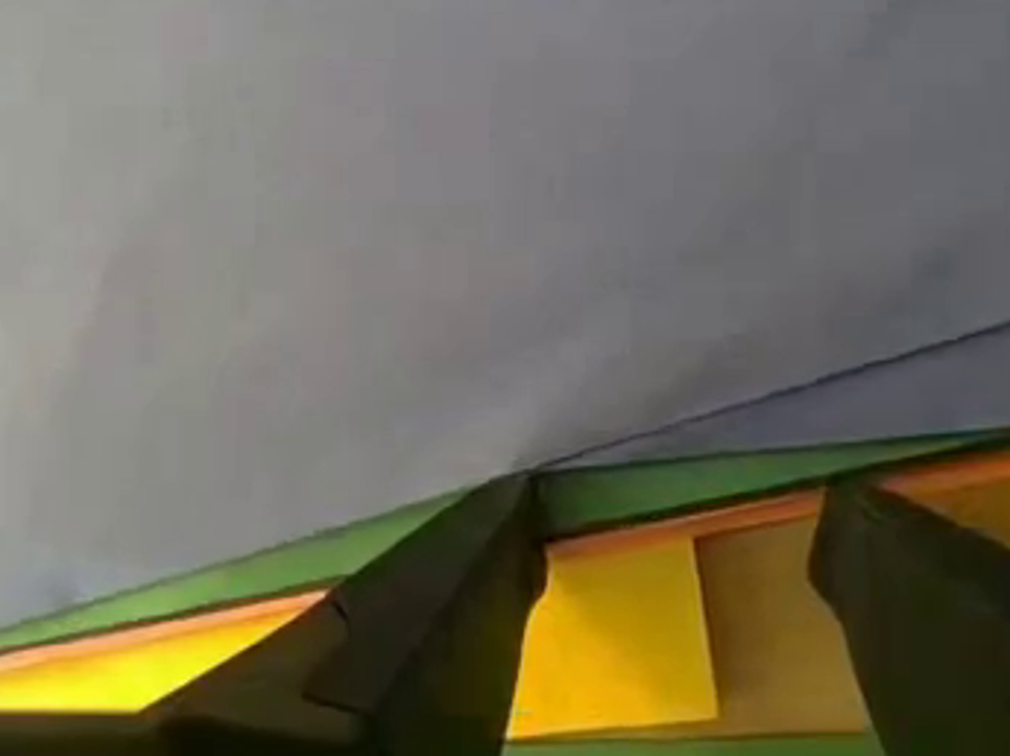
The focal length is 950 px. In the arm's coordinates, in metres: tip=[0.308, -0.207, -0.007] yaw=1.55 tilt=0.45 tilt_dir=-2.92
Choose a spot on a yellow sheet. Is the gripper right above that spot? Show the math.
Yellow sheet: at (619, 660)
Spot straight below the gripper: (677, 524)
Offset right in the picture ≈ -0.008 m
Offset up in the picture ≈ -0.016 m
Picture right, in the arm's axes = (cos(yaw), sin(yaw)) = (cos(1.55), sin(1.55)) = (0.021, 1.000)
Picture up, in the arm's axes = (-sin(yaw), cos(yaw)) = (-1.000, 0.021)
Move = offset right * picture right + offset up * picture up = -0.008 * (0.021, 1.000) + (-0.016) * (-1.000, 0.021) = (0.016, -0.008) m
New position = tip + move = (0.308, -0.207) + (0.016, -0.008) = (0.324, -0.215) m
Length of the move = sqrt(0.016^2 + (-0.008)^2) = 0.018 m
Lined up (within 0.02 m)? 0.018 < 0.02, so yes
